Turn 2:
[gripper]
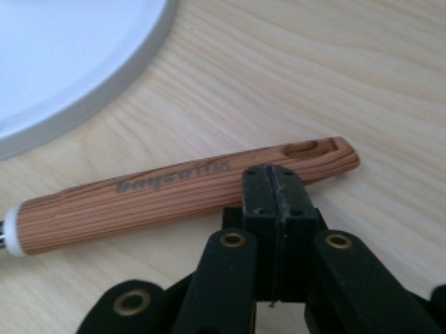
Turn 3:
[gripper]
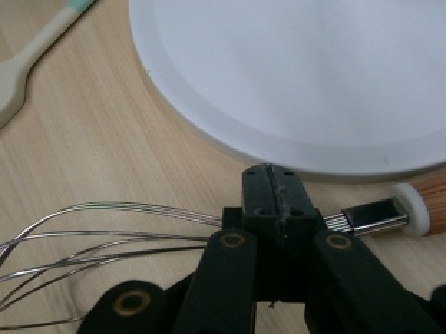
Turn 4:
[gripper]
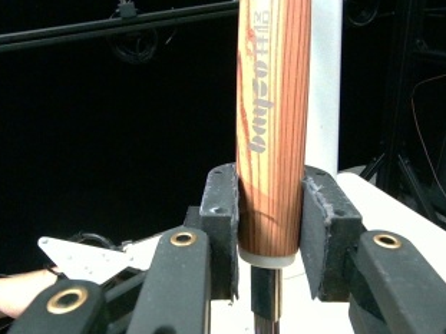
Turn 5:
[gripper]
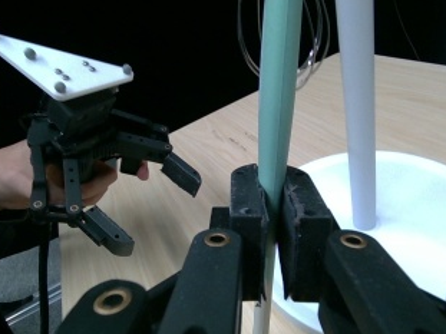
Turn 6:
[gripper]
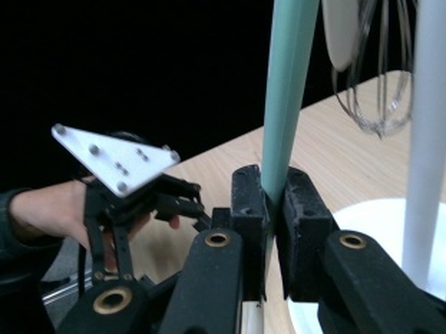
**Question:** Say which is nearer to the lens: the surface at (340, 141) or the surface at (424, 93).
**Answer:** surface at (424, 93)

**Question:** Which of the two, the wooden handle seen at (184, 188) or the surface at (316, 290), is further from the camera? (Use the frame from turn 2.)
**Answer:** wooden handle seen at (184, 188)

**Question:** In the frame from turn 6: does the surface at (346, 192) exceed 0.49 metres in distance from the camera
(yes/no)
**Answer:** No

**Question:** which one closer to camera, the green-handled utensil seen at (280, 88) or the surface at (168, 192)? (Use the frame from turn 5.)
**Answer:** green-handled utensil seen at (280, 88)

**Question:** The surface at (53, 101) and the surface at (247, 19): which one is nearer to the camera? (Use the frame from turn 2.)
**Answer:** surface at (53, 101)

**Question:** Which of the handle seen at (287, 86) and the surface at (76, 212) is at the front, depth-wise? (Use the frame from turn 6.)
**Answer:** handle seen at (287, 86)

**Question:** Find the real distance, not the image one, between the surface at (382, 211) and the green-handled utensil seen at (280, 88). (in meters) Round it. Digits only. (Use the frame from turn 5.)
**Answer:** 0.24

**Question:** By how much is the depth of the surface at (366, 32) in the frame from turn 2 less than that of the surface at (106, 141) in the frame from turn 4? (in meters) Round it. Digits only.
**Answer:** 0.90

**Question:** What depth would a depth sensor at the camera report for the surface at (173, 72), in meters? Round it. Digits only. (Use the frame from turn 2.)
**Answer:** 0.15

